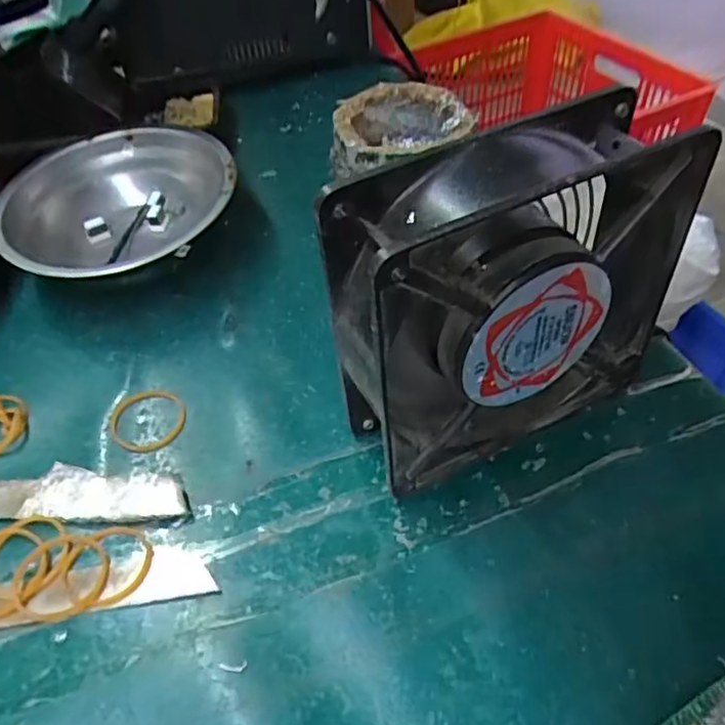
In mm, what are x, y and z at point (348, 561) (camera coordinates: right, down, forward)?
(-5, 73, 229)

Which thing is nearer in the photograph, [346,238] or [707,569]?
[346,238]

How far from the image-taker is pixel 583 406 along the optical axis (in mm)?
266

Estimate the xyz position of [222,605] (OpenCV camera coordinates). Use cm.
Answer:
(-5.0, 8.6, 22.1)

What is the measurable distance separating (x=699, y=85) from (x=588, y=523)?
3.912 feet

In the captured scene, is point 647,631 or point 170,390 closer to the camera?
point 647,631

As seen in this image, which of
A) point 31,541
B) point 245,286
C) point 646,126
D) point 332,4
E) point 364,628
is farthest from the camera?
point 646,126

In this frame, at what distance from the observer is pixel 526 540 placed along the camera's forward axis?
230 millimetres

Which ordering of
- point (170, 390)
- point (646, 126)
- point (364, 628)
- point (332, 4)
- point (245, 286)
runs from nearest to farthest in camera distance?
point (364, 628), point (170, 390), point (245, 286), point (332, 4), point (646, 126)

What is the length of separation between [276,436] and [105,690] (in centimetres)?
11.0

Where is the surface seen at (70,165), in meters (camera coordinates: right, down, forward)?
(-0.168, -0.113, 0.352)

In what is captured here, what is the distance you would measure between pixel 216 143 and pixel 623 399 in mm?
249

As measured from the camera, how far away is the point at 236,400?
28.0cm

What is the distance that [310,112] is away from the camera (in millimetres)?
441

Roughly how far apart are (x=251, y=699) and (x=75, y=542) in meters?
0.09

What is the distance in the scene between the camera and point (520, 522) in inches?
9.24

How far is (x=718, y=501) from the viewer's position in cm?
24.0

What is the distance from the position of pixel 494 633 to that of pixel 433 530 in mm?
41

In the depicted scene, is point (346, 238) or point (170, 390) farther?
point (170, 390)

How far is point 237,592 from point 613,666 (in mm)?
129

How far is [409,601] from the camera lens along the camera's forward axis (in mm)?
218

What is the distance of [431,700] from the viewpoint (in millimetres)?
198

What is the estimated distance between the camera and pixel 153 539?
0.24 m
